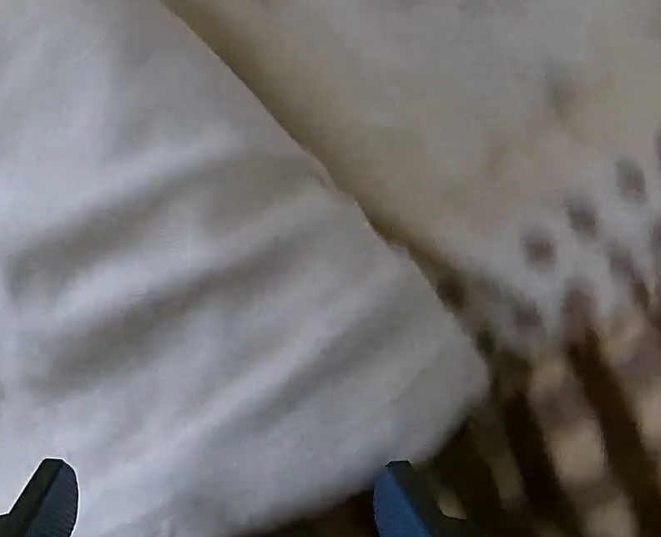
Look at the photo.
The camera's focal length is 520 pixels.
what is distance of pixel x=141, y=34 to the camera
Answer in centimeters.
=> 13.2 cm
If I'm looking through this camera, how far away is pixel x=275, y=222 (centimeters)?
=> 12.7 cm
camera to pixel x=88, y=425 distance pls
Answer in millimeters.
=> 142 mm
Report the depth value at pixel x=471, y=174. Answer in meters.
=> 0.152 m
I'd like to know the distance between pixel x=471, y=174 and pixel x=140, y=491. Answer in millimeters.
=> 134 mm
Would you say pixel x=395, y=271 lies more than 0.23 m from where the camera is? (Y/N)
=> N
